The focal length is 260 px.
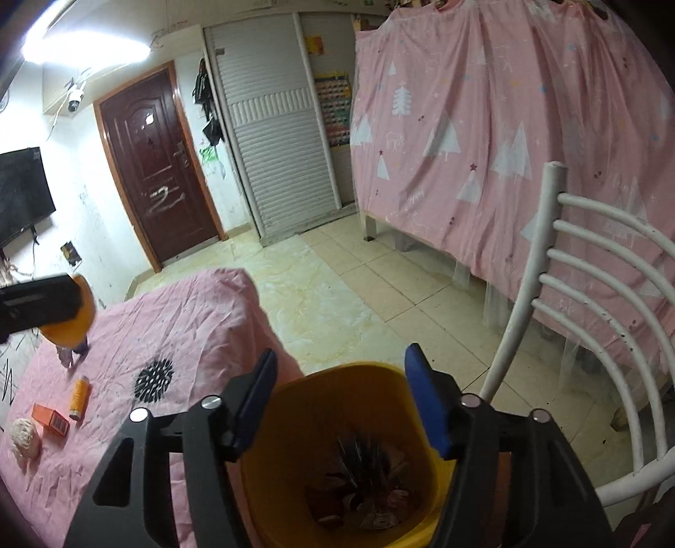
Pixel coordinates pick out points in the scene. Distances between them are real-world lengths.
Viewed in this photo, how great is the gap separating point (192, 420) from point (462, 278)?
1.22 metres

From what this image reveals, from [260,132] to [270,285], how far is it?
1.17m

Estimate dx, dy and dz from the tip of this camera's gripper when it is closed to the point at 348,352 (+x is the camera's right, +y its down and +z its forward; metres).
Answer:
(0.041, 0.249, 0.991)

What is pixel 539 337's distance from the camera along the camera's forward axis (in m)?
0.87

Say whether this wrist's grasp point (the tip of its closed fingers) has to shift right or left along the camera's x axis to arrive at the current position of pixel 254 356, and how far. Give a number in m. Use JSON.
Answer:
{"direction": "left", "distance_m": 0.082}

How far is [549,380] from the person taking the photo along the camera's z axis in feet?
2.41

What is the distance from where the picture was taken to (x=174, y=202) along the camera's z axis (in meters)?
2.09

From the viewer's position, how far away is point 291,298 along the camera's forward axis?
4.931 ft

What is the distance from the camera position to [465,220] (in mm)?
998

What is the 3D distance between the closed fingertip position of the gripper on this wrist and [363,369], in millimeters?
178

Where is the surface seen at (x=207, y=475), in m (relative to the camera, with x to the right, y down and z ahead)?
(-0.032, 0.045, 0.044)

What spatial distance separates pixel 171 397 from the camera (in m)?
0.16

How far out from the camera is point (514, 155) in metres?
0.70

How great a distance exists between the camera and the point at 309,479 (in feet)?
1.08

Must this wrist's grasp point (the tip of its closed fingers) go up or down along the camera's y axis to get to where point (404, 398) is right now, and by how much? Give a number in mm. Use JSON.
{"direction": "down", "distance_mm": 98}

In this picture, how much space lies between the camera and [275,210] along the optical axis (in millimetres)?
2028

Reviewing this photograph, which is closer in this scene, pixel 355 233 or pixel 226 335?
pixel 226 335

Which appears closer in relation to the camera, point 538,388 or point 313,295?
point 538,388

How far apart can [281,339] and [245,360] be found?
1.08 m

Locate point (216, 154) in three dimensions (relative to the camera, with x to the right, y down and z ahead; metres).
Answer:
(-1.168, -1.272, 2.030)

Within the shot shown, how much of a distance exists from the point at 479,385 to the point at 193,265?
2.42 metres

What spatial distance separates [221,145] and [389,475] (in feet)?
7.79

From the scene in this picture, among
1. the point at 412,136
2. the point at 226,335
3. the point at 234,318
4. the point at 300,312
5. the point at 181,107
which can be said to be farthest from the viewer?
the point at 181,107

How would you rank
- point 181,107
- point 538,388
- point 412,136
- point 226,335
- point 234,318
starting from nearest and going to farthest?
1. point 226,335
2. point 234,318
3. point 538,388
4. point 412,136
5. point 181,107

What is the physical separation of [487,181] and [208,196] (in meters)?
2.36

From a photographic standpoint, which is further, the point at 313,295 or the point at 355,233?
the point at 355,233

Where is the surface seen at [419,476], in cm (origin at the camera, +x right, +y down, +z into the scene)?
(11.7, 27.3, 28.8)
